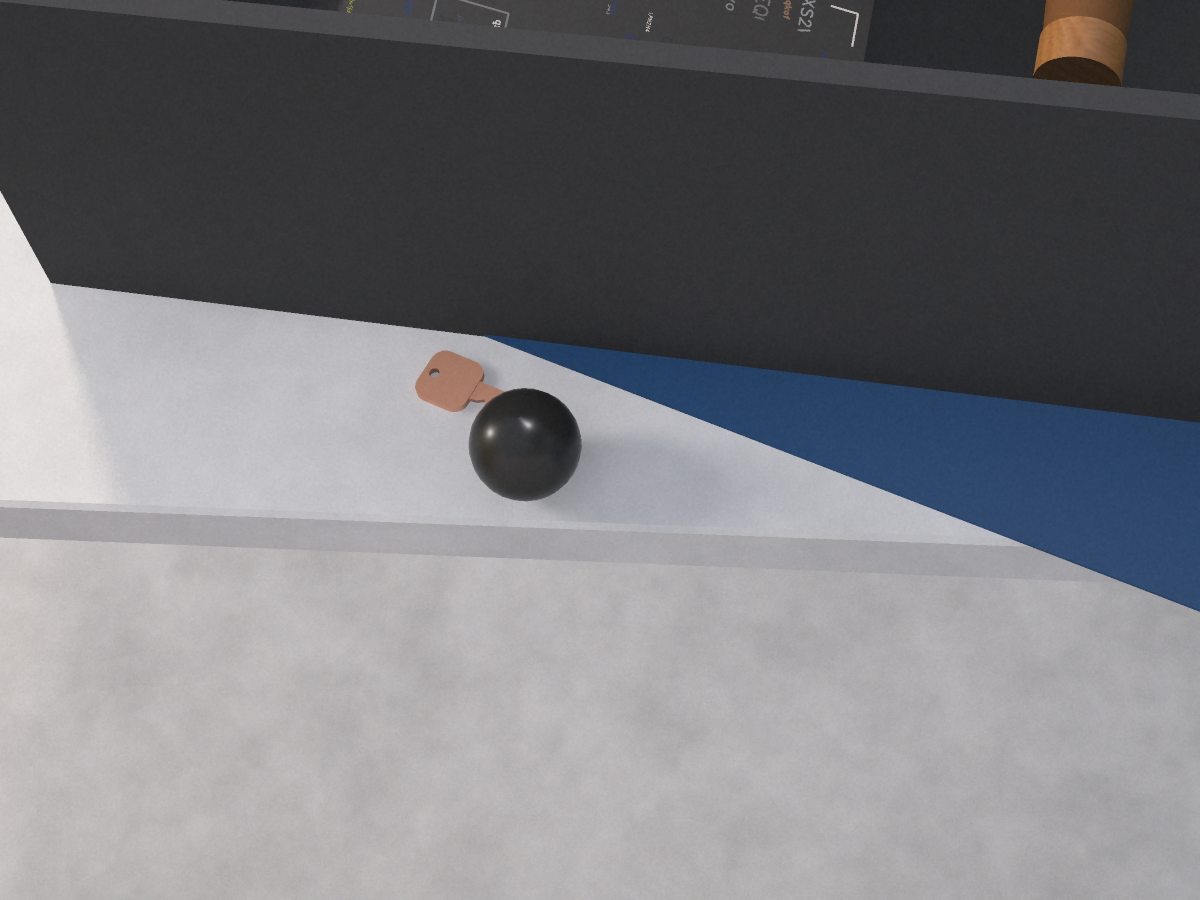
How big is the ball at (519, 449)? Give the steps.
True span ≈ 3.9 cm
Edge pixels: (485, 484), (564, 405)
Span in the image = √((564 - 485)² + (484 - 405)²) = 112 px
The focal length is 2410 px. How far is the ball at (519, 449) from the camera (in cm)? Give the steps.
Depth = focal length · true span / span in the image = 2410 · 3.9 / 112 = 83.9 cm
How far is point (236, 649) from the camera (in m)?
1.596
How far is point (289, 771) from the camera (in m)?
1.547
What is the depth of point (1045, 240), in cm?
77.1
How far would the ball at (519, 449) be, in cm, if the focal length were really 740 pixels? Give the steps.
Depth = focal length · true span / span in the image = 740 · 3.9 / 112 = 25.8 cm
